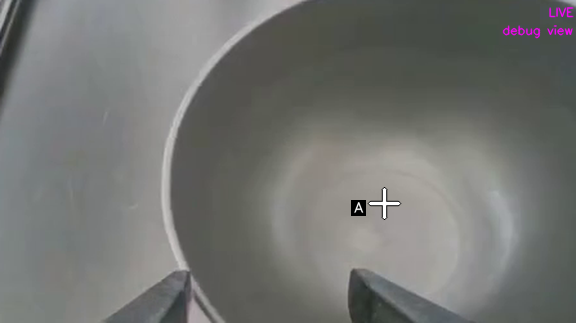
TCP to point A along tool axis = 8.5 cm
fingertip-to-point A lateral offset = 5.9 cm to the right
